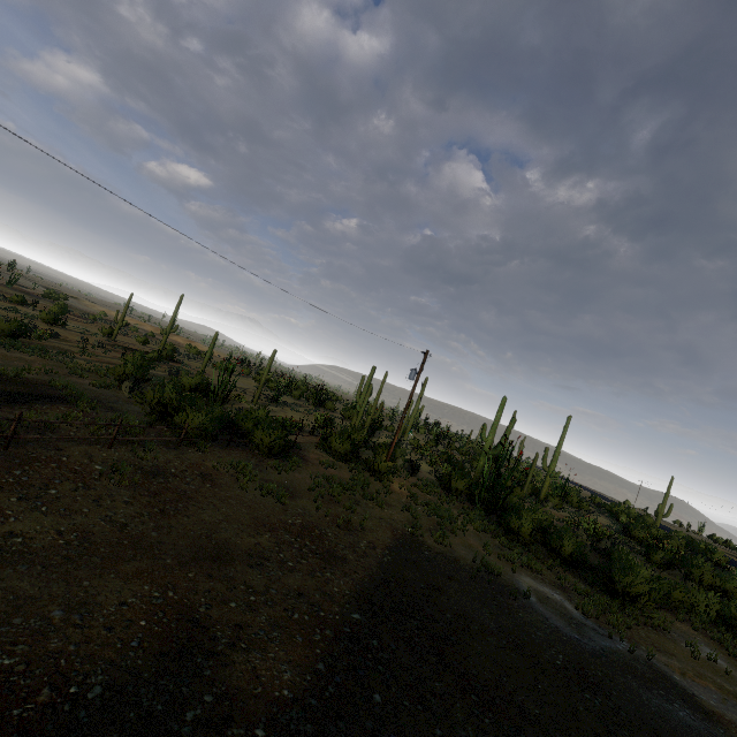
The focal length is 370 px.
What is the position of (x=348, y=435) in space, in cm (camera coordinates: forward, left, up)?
(2219, 121, -406)

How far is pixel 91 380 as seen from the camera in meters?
21.4

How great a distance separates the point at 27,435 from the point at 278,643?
825 cm

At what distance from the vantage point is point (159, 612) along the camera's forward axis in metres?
5.68

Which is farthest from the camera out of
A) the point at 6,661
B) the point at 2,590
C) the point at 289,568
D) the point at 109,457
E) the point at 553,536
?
the point at 553,536

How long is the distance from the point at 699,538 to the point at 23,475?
111614mm

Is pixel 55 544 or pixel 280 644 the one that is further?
pixel 55 544

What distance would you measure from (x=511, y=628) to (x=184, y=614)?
8297mm

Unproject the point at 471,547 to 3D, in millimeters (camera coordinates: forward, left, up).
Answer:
(15672, -4383, -7616)

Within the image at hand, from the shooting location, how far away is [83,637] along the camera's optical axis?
15.6ft

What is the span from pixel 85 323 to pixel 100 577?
75.3 meters

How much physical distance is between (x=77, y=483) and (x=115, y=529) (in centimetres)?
213

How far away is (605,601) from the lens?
14.2 metres

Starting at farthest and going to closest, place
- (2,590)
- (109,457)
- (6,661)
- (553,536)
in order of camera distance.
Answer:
(553,536) → (109,457) → (2,590) → (6,661)

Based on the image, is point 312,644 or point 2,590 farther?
point 312,644

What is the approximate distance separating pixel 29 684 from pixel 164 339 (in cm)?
5696

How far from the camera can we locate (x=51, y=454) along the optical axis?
31.2 ft

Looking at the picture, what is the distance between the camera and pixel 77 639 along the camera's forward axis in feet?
15.4

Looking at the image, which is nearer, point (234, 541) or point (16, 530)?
point (16, 530)

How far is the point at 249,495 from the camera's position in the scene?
1177cm

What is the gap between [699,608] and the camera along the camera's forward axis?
18.1m

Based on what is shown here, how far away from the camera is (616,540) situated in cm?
2994

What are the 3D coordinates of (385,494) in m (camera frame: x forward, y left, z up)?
(18.67, -0.85, -6.39)
